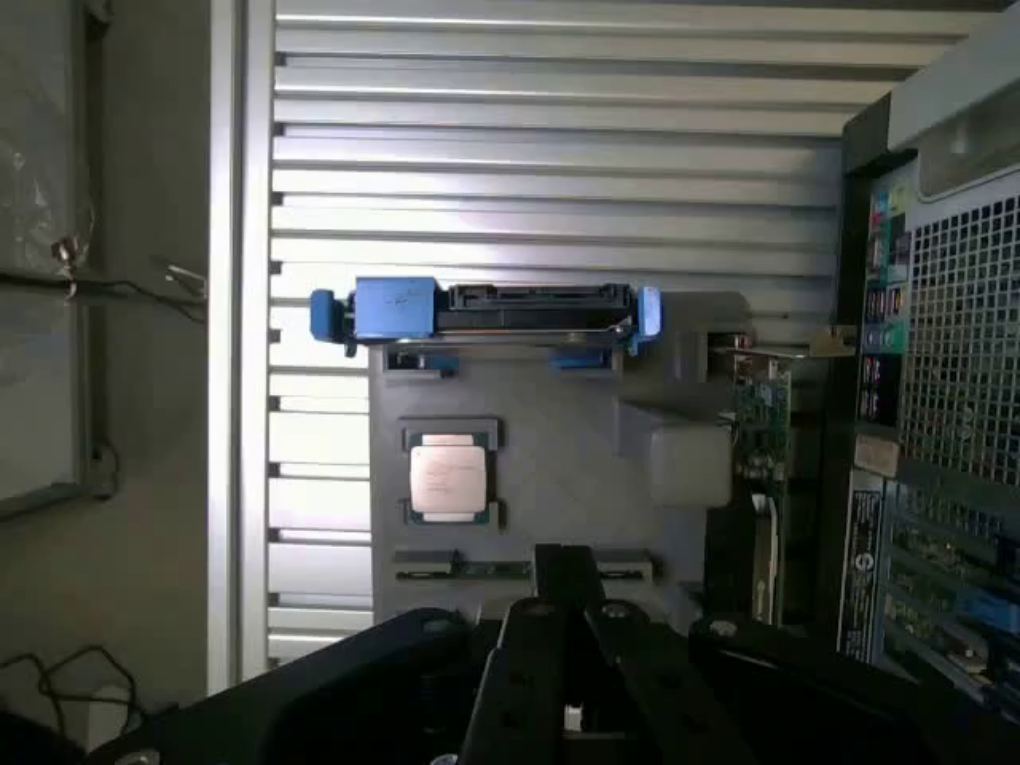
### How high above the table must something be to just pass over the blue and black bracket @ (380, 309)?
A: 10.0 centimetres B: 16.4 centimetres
B

